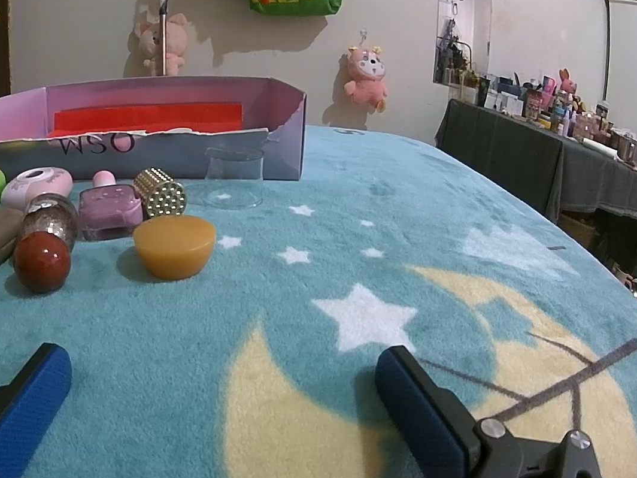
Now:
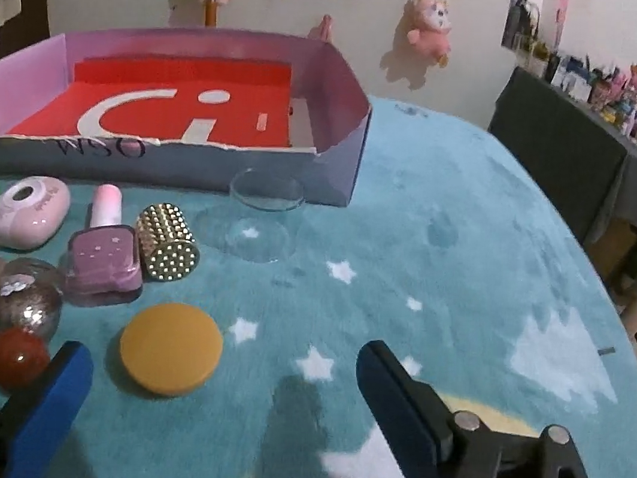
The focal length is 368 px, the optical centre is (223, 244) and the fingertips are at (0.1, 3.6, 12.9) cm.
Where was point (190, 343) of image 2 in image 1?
[190, 231]
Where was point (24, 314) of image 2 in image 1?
[49, 224]
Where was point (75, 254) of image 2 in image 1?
[86, 200]
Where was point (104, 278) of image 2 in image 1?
[112, 212]
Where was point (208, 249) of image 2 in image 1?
[191, 205]
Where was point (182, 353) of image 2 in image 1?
[186, 232]
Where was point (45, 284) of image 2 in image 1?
[65, 209]
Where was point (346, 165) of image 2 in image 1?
[293, 141]
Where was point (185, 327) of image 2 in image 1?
[187, 222]
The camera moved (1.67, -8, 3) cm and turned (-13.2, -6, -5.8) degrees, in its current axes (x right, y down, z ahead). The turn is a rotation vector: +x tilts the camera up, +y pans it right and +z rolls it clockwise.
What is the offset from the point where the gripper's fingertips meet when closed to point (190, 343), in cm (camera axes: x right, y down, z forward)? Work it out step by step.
Match in image 1: (190, 231)
Lens distortion: small
Corrected for the turn = (190, 231) rotated by (13.2, 6, 5.8) degrees = (234, 143)
Shift in y = 143 − 343 = -200 px
Pixels from centre = 143 − 244 = -101 px
Depth = (focal length × move down − pixels from centre × move ahead) / shift = (368 × (-8) − (-101) × 3) / (-200) = (-2944 − (-303)) / (-200) = -2641 / (-200) = 13.2 cm
Right of the camera = (x − centre x) × depth / focal length = (190 − 223) × 13.2 / 368 = -1.2 cm
Down from the camera = (y − centre y) × depth / focal length = (343 − 244) × 13.2 / 368 = 3.6 cm
From the fingertips = (right, down, depth) − fingertips = (-1.2, 3.6, 13.2) − (0.1, 3.6, 12.9) = (-1.3, 0.0, 0.3) cm
Between the fingers? yes
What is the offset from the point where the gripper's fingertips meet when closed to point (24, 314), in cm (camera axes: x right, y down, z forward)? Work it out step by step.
Match in image 1: (49, 224)
Lens distortion: noticeable, but triangulation still works here
Corrected for the turn = (49, 224) rotated by (13.2, 6, 5.8) degrees = (95, 123)
Shift in y = 123 − 314 = -191 px
Pixels from centre = 123 − 244 = -121 px
Depth = (focal length × move down − pixels from centre × move ahead) / shift = (368 × (-8) − (-121) × 3) / (-191) = (-2944 − (-363)) / (-191) = -2581 / (-191) = 13.5 cm
Right of the camera ≈ -8.2 cm
Down from the camera ≈ 2.9 cm
From the fingertips = (right, down, depth) − fingertips = (-8.2, 2.9, 13.5) − (0.1, 3.6, 12.9) = (-8.3, -0.7, 0.6) cm
Between the fingers? no
